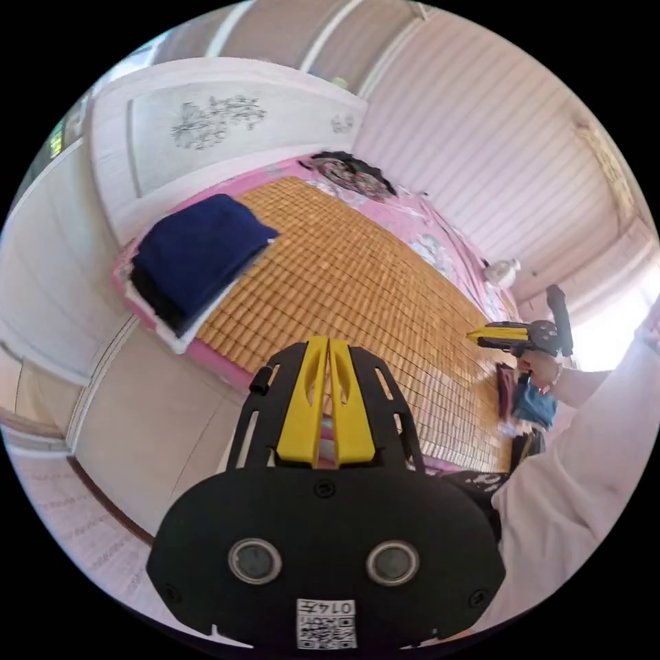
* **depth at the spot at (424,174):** 119.4 cm.
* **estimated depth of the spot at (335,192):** 76.9 cm.
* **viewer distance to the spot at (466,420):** 51.9 cm.
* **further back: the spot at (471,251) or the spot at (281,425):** The spot at (471,251).
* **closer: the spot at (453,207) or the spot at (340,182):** The spot at (340,182).
